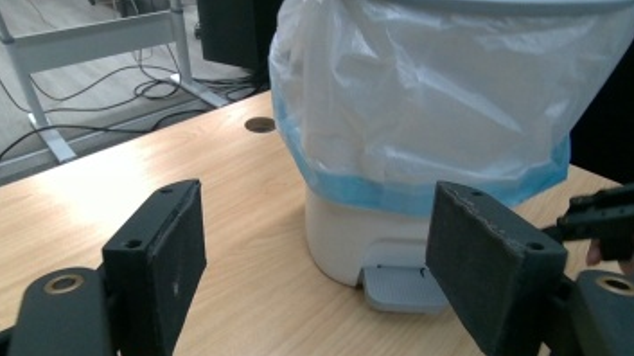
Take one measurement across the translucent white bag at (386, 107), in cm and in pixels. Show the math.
True span ≈ 20.9 cm
Endpoints: (275, 107), (586, 107)
Apparent span = 586 − 275 = 311 px
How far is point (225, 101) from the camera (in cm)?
199.5
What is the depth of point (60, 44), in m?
1.649
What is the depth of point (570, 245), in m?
0.411
